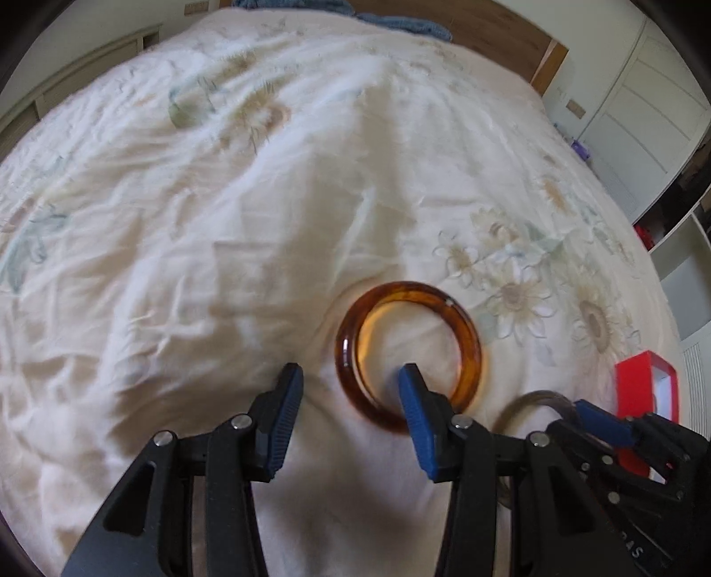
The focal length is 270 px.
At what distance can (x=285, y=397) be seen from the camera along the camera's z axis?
0.286 ft

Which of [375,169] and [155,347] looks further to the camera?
[375,169]

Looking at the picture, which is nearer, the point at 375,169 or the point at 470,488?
the point at 470,488

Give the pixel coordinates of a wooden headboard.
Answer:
(502, 31)

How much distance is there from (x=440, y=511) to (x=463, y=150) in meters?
0.306

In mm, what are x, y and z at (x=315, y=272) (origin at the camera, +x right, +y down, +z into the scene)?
(-16, -11, 118)

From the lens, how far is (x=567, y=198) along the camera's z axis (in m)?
0.282

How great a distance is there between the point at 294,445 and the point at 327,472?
1.8 centimetres

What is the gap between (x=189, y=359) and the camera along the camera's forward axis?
88 millimetres

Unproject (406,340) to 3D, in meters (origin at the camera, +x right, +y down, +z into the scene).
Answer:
(0.026, 0.020, 0.126)

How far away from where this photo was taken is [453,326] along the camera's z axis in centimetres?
13.5

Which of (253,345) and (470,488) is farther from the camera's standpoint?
(253,345)

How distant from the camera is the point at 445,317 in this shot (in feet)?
0.446

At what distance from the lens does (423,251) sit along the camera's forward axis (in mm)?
156

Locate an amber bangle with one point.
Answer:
(467,336)

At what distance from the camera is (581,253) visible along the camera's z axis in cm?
21.0

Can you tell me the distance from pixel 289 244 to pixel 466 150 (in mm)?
243

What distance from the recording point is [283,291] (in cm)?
10.9
